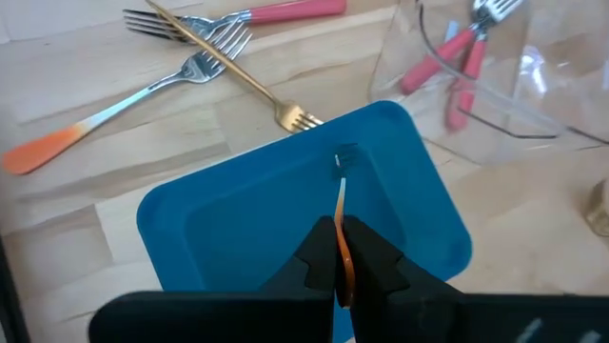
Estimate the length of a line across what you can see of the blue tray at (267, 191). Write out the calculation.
Real span ≈ 21.7 cm
Opposite edges: (163, 286), (440, 179)
Span in the image = √((440 − 163)² + (286 − 179)²) = 297 px
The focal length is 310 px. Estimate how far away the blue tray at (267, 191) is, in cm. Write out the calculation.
Distance from the camera = focal length × real span ÷ span in the image = 310 × 21.7 ÷ 297 = 22.6 cm
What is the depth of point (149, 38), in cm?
25.5
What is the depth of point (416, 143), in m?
0.242
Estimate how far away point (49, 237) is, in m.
0.214
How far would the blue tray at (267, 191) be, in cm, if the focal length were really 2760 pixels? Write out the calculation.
Distance from the camera = focal length × real span ÷ span in the image = 2760 × 21.7 ÷ 297 = 201.7 cm
